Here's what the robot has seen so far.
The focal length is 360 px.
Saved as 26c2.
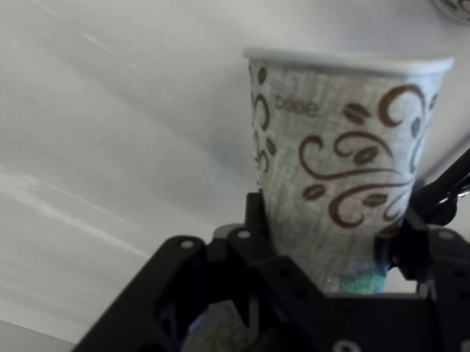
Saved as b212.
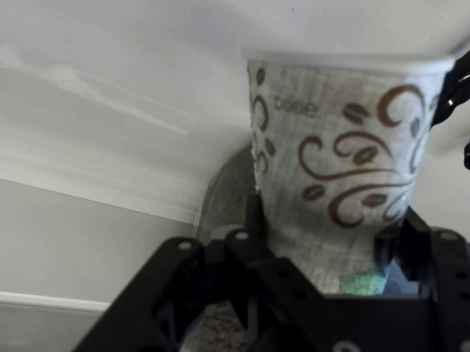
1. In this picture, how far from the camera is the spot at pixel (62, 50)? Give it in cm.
23.6cm
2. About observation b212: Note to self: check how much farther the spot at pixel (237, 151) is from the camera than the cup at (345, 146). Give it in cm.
20.9cm
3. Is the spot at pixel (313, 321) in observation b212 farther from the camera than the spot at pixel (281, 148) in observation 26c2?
no
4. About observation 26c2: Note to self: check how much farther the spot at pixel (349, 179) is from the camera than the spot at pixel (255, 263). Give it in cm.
2.0cm
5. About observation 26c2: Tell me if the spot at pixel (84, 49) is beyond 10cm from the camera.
yes
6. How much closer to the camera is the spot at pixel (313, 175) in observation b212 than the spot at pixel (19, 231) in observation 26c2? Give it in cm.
13.7cm
